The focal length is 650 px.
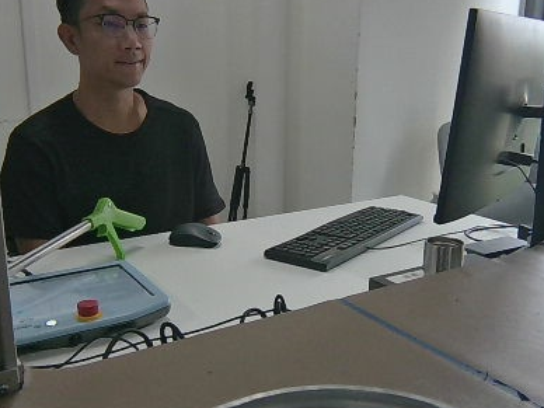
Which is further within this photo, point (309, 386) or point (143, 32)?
point (143, 32)

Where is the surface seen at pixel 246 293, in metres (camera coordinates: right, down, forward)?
(-0.043, 0.148, 1.067)

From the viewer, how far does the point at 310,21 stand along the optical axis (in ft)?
8.316

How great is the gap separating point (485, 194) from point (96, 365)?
2.463ft

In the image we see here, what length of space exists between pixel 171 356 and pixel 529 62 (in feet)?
2.858

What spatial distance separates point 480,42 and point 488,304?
38.6cm

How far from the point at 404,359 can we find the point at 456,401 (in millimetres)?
83

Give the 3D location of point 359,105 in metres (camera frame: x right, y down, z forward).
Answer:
(0.324, -0.362, 2.420)

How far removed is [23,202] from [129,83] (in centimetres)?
33.3

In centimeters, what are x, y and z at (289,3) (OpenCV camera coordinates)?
(7.0, -79.1, 261.2)

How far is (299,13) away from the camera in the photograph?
2.575 metres

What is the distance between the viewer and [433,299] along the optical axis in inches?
31.05

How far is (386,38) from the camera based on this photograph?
243.9cm

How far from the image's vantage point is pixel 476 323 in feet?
2.362

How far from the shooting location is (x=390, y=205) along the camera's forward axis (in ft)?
5.457

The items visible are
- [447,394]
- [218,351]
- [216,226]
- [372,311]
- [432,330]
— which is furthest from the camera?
[216,226]

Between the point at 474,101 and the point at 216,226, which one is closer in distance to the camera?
the point at 474,101

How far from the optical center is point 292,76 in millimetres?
2649

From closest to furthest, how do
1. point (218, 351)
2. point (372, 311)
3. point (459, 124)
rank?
point (218, 351)
point (372, 311)
point (459, 124)

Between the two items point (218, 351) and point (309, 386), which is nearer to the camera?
point (309, 386)

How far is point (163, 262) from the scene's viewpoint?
48.14 inches

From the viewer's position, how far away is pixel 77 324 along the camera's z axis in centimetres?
87.8

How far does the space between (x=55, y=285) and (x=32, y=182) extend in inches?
16.01
